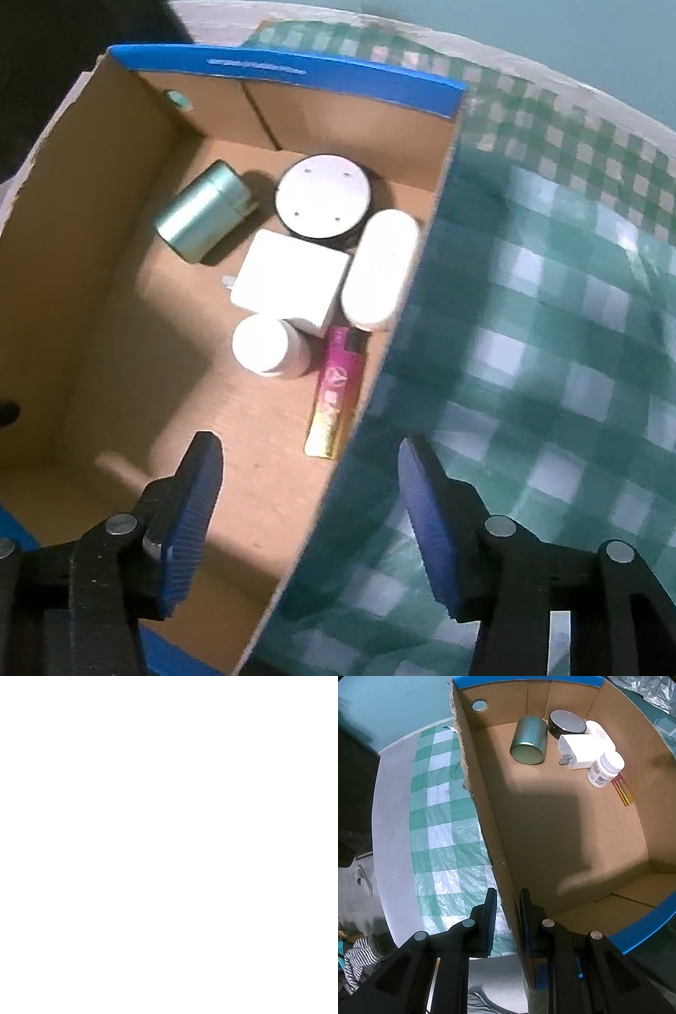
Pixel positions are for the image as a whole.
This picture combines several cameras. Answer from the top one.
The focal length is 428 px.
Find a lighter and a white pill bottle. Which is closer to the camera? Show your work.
Lighter: at (337, 391), depth ≈ 24.8 cm
White pill bottle: at (268, 346), depth ≈ 21.1 cm
Depths: 21.1 < 24.8
Answer: white pill bottle
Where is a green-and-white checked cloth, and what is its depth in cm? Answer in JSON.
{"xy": [603, 374], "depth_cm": 22.5}
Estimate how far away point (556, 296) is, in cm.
23.9
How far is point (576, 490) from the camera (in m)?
0.219
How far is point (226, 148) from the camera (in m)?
0.300
